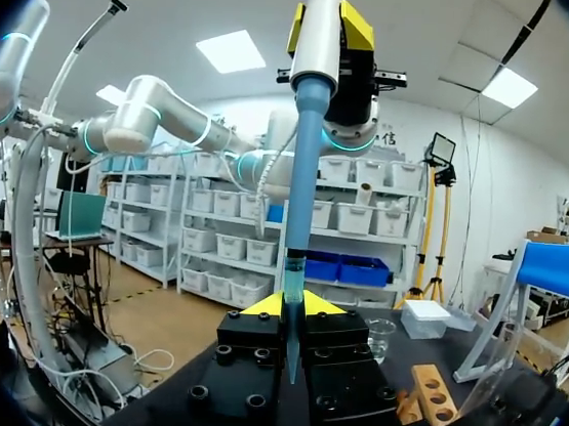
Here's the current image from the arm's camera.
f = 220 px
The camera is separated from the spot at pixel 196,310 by 183.9 cm.
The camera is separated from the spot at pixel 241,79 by 231.5 cm.
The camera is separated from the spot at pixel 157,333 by 128.1 cm.
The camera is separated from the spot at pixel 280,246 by 189.8 cm.
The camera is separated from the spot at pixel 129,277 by 218.9 cm.
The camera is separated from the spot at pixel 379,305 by 181.5 cm.
